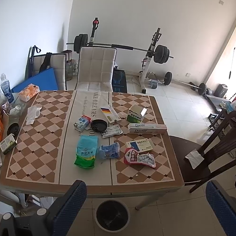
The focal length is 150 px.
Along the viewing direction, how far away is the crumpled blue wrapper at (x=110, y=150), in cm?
About 59.7cm.

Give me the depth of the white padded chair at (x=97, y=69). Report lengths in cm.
About 151.6cm.

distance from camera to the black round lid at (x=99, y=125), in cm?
About 71.9cm.

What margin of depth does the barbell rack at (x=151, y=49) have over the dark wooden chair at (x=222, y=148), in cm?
About 120.4cm.

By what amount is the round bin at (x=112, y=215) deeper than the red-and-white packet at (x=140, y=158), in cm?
About 34.0cm.

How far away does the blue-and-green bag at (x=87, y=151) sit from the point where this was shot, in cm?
About 56.8cm.

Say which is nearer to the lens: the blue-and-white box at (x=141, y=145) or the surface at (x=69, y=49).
The blue-and-white box at (x=141, y=145).

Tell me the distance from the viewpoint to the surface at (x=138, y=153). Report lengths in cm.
About 61.8cm.

